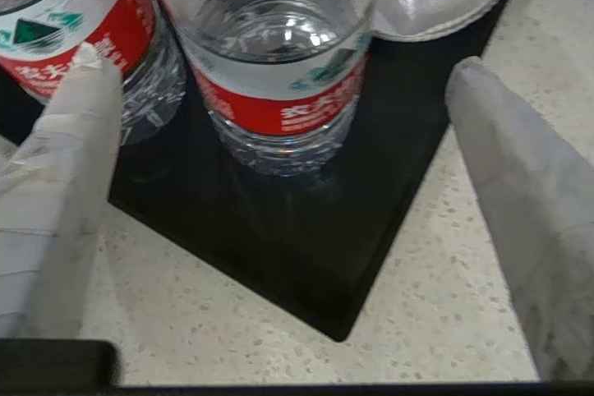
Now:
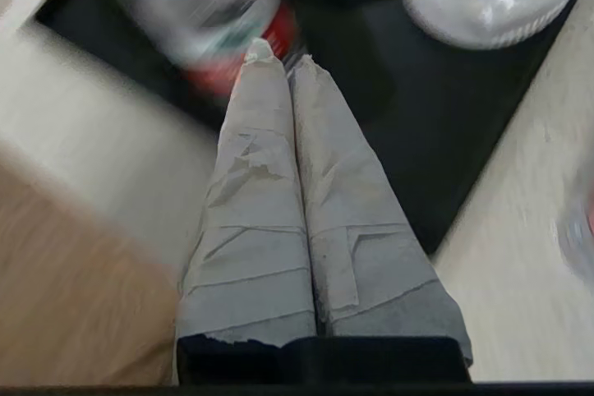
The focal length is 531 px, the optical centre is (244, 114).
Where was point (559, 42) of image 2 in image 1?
[493, 41]
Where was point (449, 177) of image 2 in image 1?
[363, 212]
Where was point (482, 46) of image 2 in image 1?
[402, 42]
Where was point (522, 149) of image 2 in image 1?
[453, 175]
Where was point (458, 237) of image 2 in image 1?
[375, 294]
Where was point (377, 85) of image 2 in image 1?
hidden
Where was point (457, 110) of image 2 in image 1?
[371, 124]
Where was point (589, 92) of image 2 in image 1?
[528, 103]
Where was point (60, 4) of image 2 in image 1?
out of view
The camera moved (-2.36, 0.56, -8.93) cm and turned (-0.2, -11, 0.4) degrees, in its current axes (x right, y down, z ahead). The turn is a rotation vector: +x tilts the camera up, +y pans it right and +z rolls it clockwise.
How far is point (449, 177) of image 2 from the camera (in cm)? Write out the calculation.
In image 1: (363, 212)
Lens distortion: small
Without the rotation = (363, 212) rotated by (0.2, 11, -0.4) degrees = (477, 215)
Shift in y = 215 - 177 = 38 px
Pixels from centre = 215 - 114 = 101 px
Depth = (focal length * move down - pixels from centre * move ahead) / shift = (531 * 0.56 - 101 * (-8.93)) / 38 = (297.36 - (-901.93)) / 38 = 1199.29 / 38 = 31.6 cm
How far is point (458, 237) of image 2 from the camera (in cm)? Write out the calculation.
In image 1: (375, 294)
Lens distortion: small
Without the rotation = (375, 294) rotated by (0.2, 11, -0.4) degrees = (491, 303)
Shift in y = 303 - 237 = 66 px
Pixels from centre = 303 - 114 = 189 px
Depth = (focal length * move down - pixels from centre * move ahead) / shift = (531 * 0.56 - 189 * (-8.93)) / 66 = (297.36 - (-1687.77)) / 66 = 1985.13 / 66 = 30.1 cm
